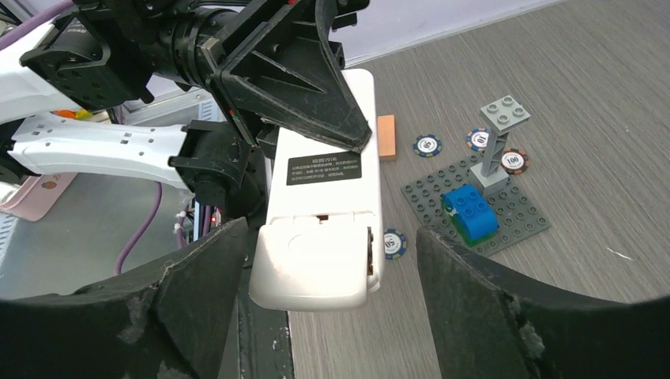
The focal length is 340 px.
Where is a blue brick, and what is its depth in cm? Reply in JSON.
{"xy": [464, 203], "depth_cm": 37.7}
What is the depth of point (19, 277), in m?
0.53
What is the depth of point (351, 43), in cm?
66.4
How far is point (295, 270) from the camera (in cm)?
13.9
